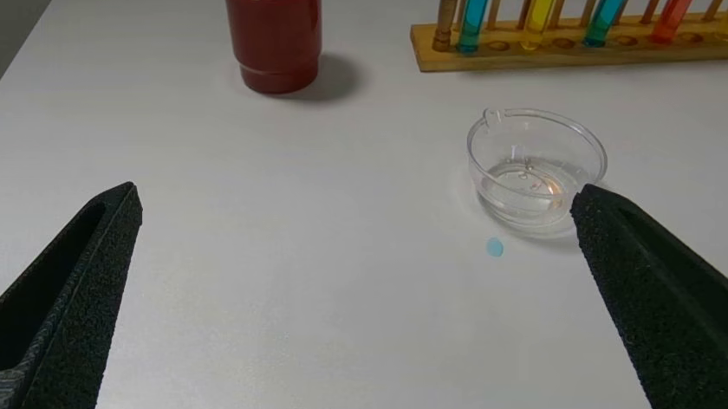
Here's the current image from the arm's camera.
I need to know: is the small blue drop at column 494, row 247 nearer the camera than the dark red cup at column 272, row 21 is? -> Yes
Please report the distance between the lens and the yellow-pigment test tube at column 540, row 9. -> About 51.1 centimetres
Please give distance of the dark red cup at column 272, row 21 from the point at column 107, row 399. -> About 29.4 centimetres
What's the depth of the container at column 535, row 114 in this frame? -> About 41.9 centimetres
